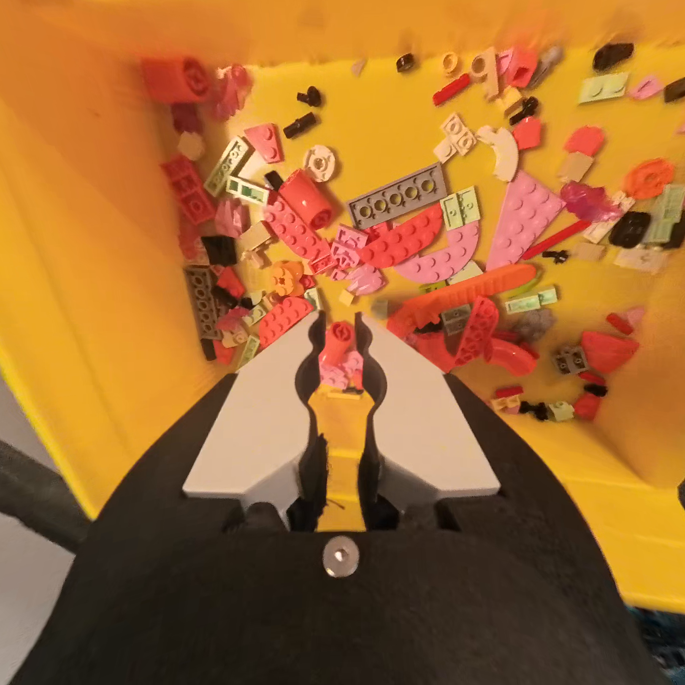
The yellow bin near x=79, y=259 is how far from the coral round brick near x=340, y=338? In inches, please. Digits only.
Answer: 5.1
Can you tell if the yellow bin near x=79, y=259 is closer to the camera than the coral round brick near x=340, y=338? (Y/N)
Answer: Y.
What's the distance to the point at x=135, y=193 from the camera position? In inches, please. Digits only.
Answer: 6.0
